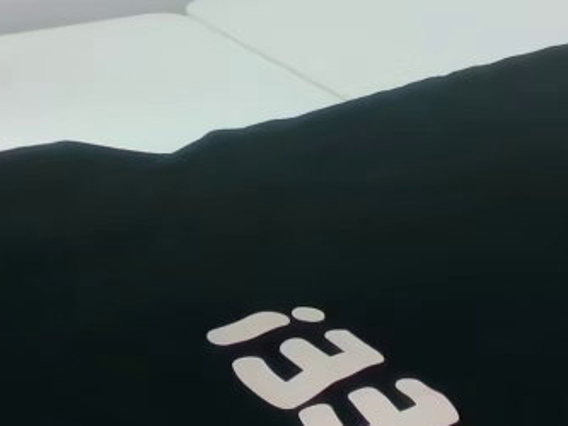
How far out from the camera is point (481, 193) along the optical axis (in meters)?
0.54

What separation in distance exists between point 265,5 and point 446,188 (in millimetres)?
358

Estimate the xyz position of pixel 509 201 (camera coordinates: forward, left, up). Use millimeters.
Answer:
(526, -114, 6)

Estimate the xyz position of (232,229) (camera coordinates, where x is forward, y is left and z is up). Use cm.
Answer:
(49.3, 2.5, -0.8)

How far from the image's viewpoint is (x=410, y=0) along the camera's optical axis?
33.93 inches

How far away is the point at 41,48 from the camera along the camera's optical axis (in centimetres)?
74.8

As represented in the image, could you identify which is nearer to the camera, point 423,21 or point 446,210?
point 446,210

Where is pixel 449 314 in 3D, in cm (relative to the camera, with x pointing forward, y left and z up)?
(43.1, -6.9, -4.2)

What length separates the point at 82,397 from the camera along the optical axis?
1.237 feet

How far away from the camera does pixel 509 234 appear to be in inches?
19.50

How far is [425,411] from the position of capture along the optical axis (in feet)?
1.22

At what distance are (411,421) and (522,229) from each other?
164mm

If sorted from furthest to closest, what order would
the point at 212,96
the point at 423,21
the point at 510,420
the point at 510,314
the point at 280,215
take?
1. the point at 423,21
2. the point at 212,96
3. the point at 280,215
4. the point at 510,314
5. the point at 510,420

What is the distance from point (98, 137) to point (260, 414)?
28.1cm

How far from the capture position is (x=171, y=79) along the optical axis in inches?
27.29

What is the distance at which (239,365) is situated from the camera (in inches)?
15.59

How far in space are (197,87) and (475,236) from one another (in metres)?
0.26

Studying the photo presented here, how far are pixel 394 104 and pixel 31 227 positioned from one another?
25.4cm

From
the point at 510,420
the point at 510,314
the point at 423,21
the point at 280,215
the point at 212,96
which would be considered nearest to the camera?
the point at 510,420

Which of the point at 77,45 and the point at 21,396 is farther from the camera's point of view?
the point at 77,45

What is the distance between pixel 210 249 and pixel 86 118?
0.19 m

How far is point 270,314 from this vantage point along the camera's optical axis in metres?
0.43

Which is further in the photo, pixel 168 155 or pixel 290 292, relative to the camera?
pixel 168 155
